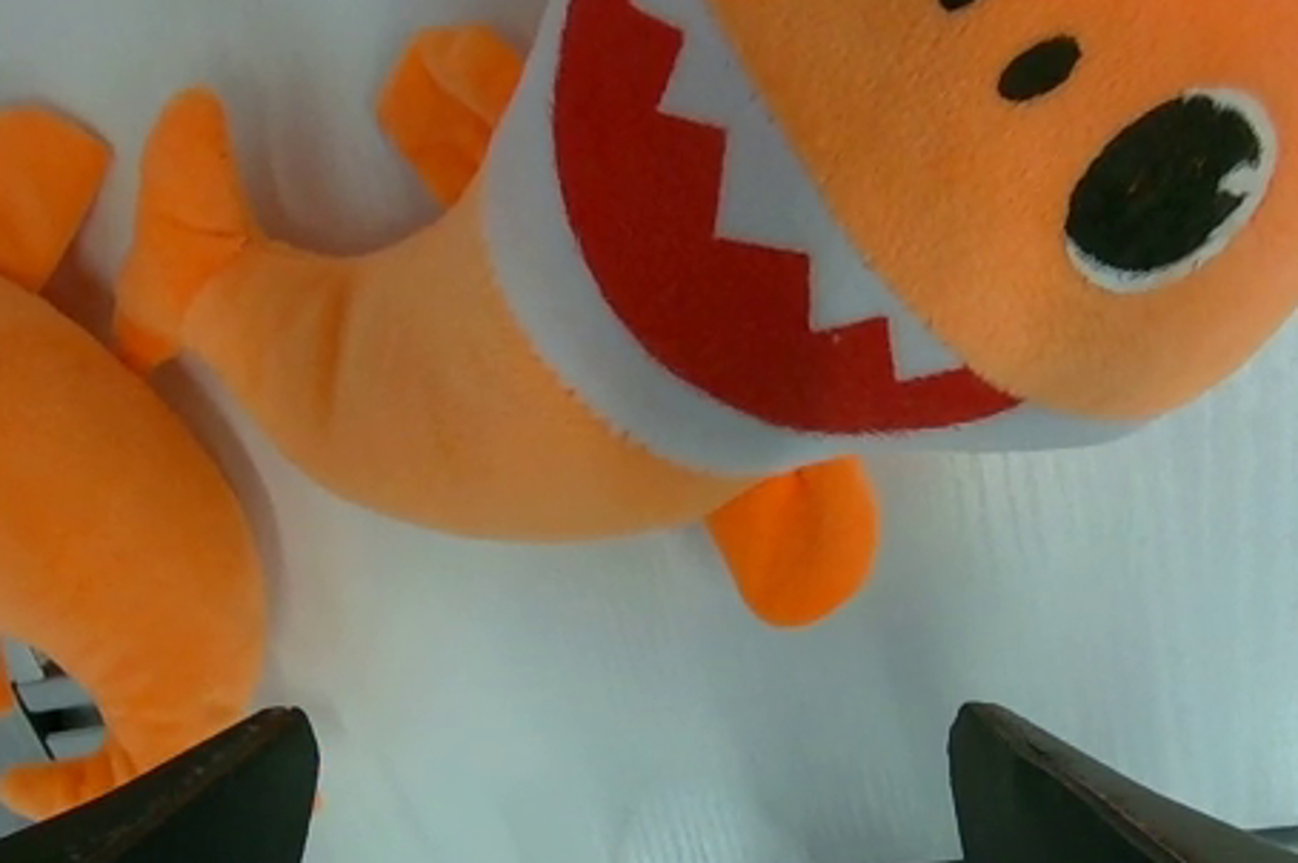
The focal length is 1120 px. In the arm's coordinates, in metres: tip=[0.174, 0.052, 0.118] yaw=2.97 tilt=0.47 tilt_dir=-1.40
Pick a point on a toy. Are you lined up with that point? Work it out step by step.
Toy: pixel (830, 184)
Going straight down, the gripper lands at: (693, 546)
Gap right in the picture ≈ 0.023 m
Gap up in the picture ≈ 0.069 m
Picture right, in the arm's axes = (cos(yaw), sin(yaw)) = (cos(2.97), sin(2.97)) = (-0.985, 0.171)
Picture up, in the arm's axes = (-sin(yaw), cos(yaw)) = (-0.171, -0.985)
Move = gap right × picture right + gap up × picture up = 0.023 × (-0.985, 0.171) + 0.069 × (-0.171, -0.985) = (-0.034, -0.064) m
New position = tip + move = (0.174, 0.052) + (-0.034, -0.064) = (0.140, -0.012) m
Length of the move = √((-0.034)² + (-0.064)²) = 0.072 m
Lined up (within 0.02 m)? 0.072 ≥ 0.02, so no
